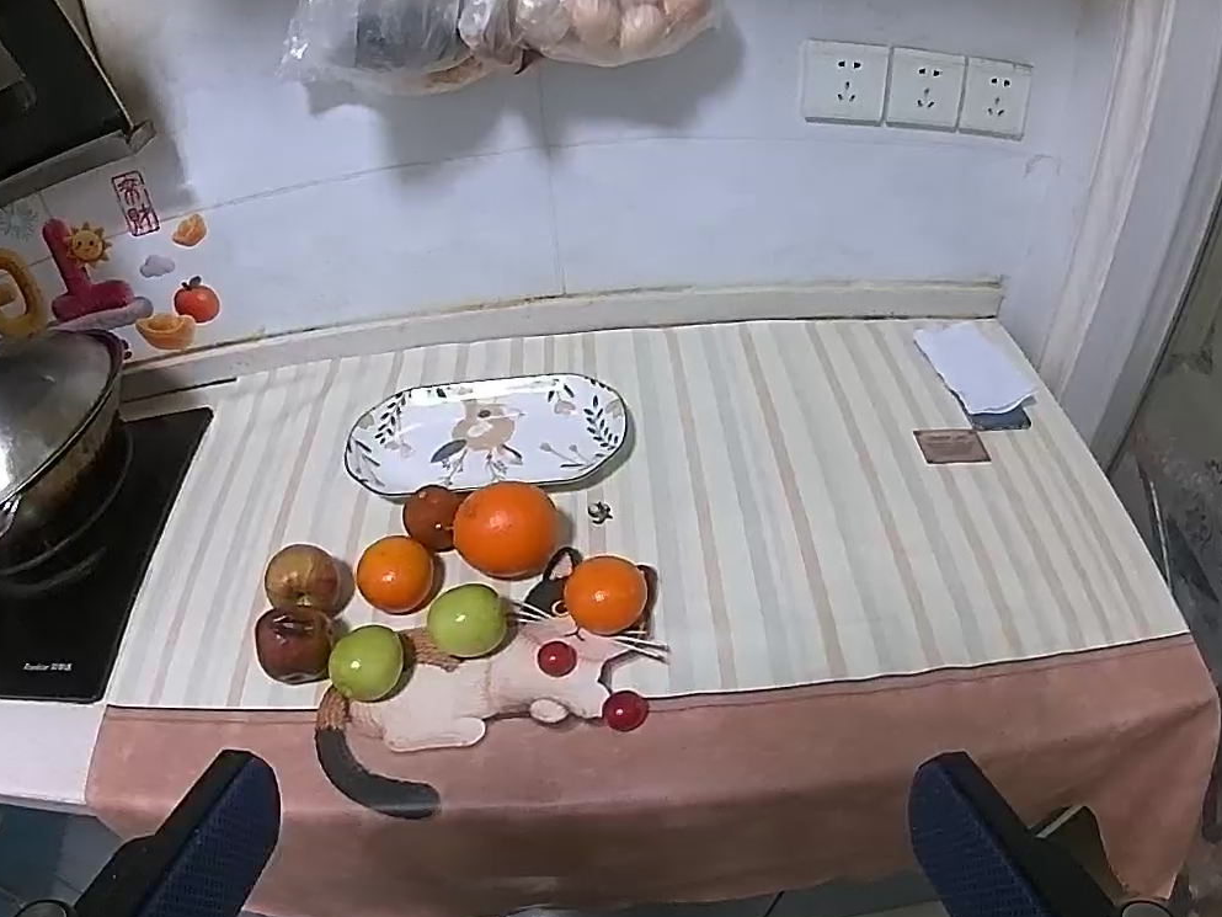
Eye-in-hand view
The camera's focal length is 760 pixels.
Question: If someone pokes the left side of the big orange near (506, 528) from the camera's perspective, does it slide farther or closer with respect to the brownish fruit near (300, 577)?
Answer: Farther.

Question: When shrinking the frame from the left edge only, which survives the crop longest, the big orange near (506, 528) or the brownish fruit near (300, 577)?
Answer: The big orange.

